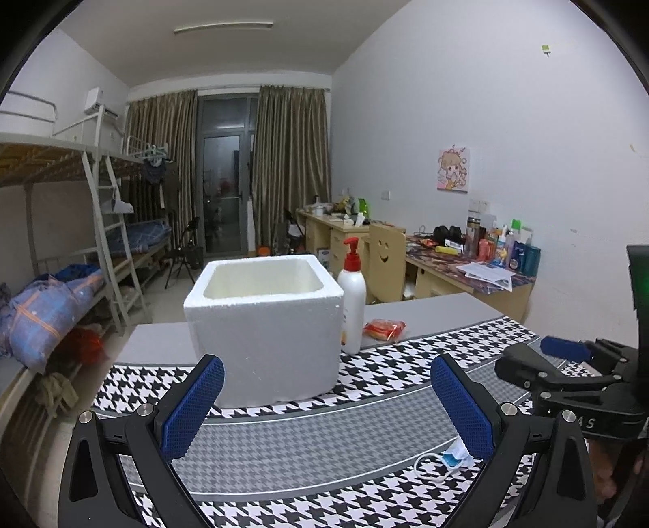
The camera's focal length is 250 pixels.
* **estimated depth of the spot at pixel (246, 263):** 39.0 centimeters
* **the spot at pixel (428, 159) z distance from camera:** 163.9 centimeters
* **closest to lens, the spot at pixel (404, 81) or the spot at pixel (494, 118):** The spot at pixel (494, 118)
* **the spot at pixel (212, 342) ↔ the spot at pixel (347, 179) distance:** 326.6 centimeters
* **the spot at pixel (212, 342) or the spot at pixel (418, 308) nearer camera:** The spot at pixel (212, 342)
